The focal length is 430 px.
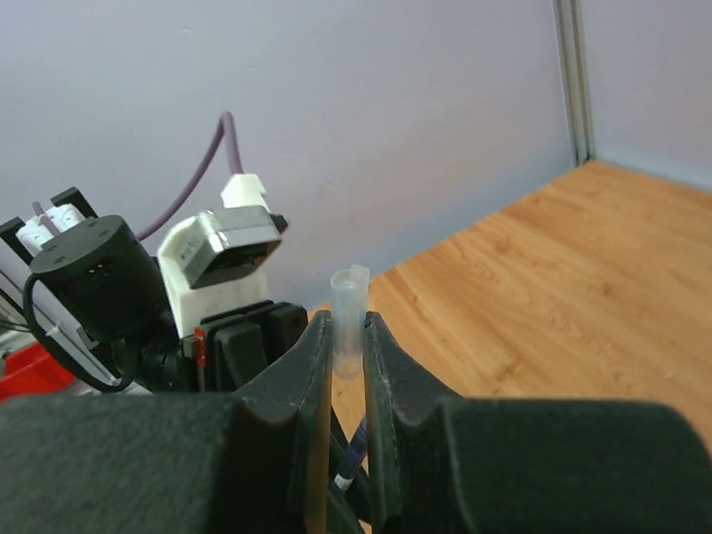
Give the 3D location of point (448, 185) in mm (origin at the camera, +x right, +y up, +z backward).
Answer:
(184, 151, -831)

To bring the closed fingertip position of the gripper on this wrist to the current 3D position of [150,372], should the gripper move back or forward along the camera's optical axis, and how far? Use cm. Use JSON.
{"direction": "forward", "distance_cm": 12.0}

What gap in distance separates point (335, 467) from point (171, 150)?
58.8 cm

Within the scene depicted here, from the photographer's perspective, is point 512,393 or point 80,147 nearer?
point 512,393

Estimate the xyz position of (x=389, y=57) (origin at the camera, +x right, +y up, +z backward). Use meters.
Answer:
(0.060, 0.335, -0.697)

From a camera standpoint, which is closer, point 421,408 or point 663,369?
point 421,408

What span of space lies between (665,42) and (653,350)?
0.46m

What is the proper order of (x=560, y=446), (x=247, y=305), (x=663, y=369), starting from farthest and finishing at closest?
(x=663, y=369), (x=247, y=305), (x=560, y=446)

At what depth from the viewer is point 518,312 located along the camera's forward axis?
0.59 metres

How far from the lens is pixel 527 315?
580 millimetres

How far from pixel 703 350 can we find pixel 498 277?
0.27 meters

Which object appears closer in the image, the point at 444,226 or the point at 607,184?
the point at 607,184

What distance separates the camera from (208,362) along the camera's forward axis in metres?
0.22

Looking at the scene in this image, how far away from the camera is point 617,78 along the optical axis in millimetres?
724

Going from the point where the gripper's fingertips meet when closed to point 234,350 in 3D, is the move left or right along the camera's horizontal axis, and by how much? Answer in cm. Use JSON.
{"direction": "left", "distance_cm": 5.2}

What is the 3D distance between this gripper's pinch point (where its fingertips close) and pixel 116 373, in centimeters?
22.9

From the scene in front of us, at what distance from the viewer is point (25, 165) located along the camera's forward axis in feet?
2.00

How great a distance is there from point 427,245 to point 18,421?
0.86 metres

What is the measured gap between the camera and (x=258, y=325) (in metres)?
0.23

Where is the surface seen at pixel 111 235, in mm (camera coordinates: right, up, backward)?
(-137, 16, -245)

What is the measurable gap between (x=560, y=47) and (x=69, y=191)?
2.667ft

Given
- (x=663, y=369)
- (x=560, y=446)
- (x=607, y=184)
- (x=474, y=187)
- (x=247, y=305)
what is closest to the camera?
(x=560, y=446)

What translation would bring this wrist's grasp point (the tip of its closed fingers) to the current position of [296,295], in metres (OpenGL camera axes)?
(-0.102, -0.040, -0.685)

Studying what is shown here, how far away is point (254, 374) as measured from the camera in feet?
0.71

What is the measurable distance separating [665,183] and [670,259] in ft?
0.66

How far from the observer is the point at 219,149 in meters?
0.68

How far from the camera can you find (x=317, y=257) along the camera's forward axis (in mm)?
812
